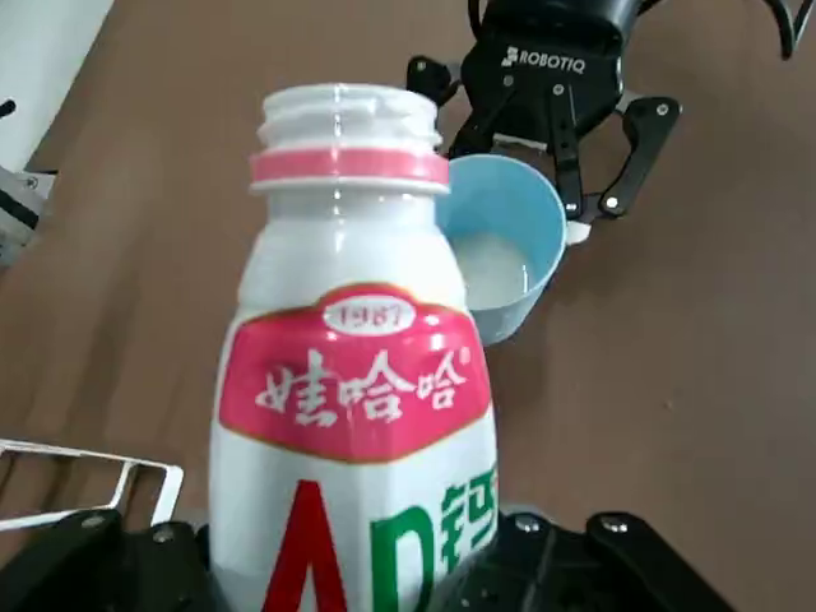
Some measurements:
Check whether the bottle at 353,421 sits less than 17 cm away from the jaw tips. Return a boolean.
true
